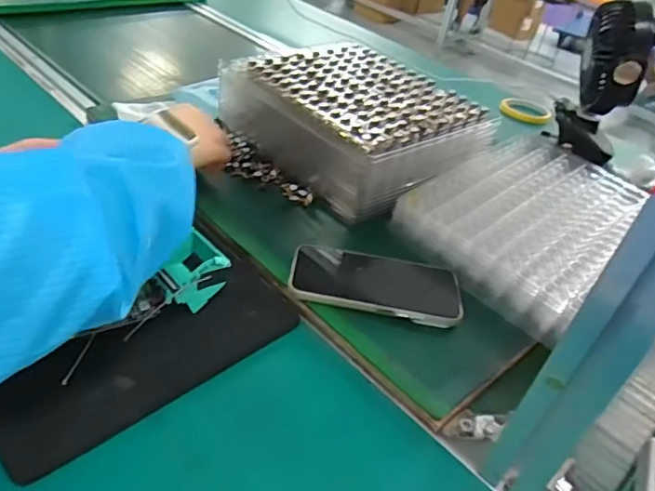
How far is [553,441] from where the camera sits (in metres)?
0.361

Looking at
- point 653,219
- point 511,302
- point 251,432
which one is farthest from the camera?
point 511,302

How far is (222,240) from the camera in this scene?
547mm

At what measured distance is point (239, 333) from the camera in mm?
468

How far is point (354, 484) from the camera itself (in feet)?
1.218

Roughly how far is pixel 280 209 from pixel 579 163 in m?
0.391

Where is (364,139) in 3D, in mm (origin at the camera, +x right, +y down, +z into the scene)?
(38, -112, 574)

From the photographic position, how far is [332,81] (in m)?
0.687

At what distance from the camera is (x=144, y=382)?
413 mm

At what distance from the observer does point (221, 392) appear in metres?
0.421

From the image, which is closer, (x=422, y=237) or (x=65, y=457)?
(x=65, y=457)

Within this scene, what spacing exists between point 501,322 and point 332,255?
0.588 feet

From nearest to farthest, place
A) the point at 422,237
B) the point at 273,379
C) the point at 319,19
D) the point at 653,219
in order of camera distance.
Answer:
1. the point at 653,219
2. the point at 273,379
3. the point at 422,237
4. the point at 319,19

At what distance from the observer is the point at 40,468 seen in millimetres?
353

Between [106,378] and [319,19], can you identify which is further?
[319,19]

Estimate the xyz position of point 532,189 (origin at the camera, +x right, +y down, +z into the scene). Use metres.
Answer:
(0.244, -0.067, 0.658)

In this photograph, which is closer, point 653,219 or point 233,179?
point 653,219

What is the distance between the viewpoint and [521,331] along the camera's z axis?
1.714ft

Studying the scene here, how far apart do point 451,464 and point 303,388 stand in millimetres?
124

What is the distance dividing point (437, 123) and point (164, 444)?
1.453ft

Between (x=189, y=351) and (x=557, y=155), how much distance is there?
54.4cm

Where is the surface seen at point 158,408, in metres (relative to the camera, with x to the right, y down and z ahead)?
(-0.127, 0.123, 0.406)

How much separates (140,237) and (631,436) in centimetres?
43.7
